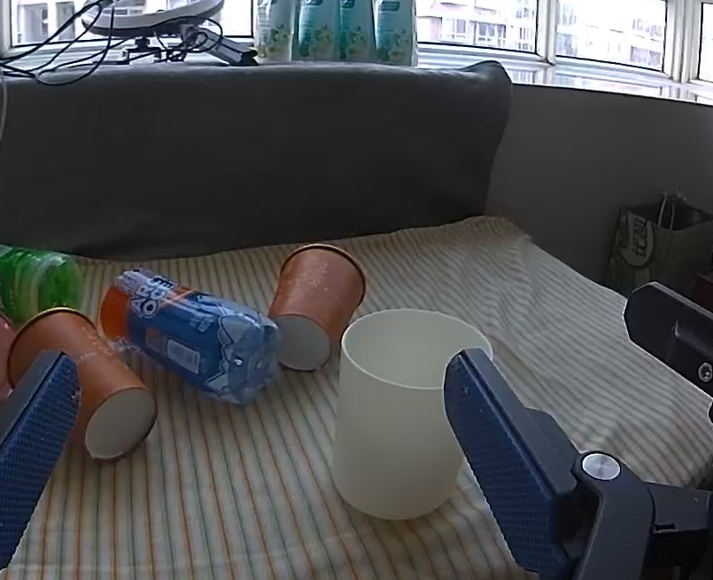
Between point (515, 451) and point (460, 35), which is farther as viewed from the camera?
point (460, 35)

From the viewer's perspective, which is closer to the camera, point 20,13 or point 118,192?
point 118,192

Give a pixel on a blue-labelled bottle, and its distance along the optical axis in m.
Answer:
(198, 343), 0.329 m

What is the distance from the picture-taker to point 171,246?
1.908 ft

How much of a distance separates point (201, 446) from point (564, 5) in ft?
5.67

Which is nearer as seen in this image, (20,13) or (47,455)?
(47,455)

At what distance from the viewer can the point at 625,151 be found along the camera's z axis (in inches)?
31.47

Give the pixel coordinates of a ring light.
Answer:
(154,1)

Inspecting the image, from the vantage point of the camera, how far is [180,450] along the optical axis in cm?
30.7

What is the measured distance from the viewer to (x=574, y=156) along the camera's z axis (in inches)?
29.99

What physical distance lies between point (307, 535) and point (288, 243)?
421 millimetres

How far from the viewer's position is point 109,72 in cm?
49.9

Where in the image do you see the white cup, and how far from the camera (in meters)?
[406, 410], 0.236 meters

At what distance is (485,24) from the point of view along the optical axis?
1464 millimetres

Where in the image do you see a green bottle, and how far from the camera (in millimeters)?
(17, 277), 369 millimeters

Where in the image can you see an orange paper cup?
(88, 383)

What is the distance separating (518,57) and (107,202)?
1380 millimetres

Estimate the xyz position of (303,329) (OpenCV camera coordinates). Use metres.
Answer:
(-0.036, 0.027, 0.374)

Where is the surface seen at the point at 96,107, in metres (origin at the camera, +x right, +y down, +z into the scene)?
(-0.269, -0.187, 0.500)

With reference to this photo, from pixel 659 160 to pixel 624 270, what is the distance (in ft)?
0.67

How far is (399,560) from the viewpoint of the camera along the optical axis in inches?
9.84

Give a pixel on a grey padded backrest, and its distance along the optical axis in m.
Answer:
(176, 152), 0.551 m

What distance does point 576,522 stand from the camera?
0.08 meters
